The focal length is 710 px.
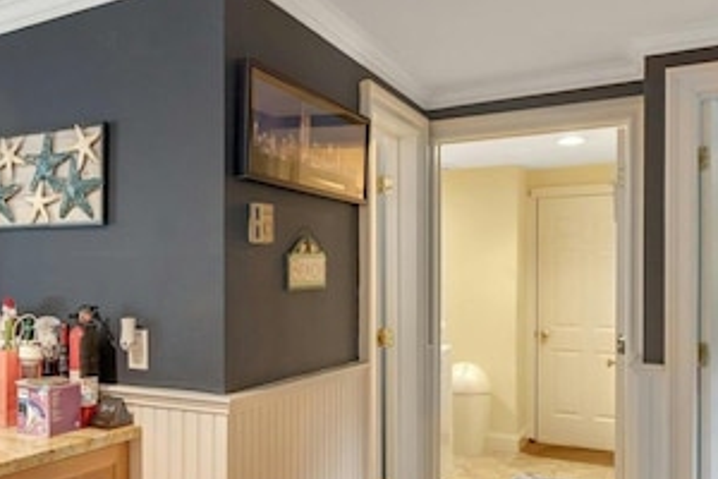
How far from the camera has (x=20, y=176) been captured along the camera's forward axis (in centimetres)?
220

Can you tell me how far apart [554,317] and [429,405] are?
287 cm

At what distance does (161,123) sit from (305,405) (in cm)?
102

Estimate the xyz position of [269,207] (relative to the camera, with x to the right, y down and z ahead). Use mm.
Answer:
(-279, -96, 2162)

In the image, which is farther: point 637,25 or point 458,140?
point 458,140

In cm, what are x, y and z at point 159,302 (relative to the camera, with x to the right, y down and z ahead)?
(-58, 18, 198)

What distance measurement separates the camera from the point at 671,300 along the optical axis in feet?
9.92

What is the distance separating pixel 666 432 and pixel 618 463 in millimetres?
601

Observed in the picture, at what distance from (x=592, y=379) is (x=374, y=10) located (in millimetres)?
4351

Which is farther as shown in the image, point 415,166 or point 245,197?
point 415,166

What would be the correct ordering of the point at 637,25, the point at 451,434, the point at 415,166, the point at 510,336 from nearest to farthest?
the point at 637,25 < the point at 415,166 < the point at 451,434 < the point at 510,336

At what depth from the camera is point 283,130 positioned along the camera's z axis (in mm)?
2187

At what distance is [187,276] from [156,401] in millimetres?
371

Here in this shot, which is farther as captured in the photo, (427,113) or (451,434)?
(451,434)

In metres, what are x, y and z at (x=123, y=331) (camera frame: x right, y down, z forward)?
(-0.69, 0.27, 1.99)

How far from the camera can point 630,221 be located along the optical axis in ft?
11.2

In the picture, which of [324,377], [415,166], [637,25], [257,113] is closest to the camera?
[257,113]

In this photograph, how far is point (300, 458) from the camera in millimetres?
2285

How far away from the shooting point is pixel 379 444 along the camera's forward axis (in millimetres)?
3476

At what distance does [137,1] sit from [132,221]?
65cm

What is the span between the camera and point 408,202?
3.57 m

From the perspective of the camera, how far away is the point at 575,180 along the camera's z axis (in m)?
6.23

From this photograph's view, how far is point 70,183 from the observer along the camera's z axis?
2.11 meters
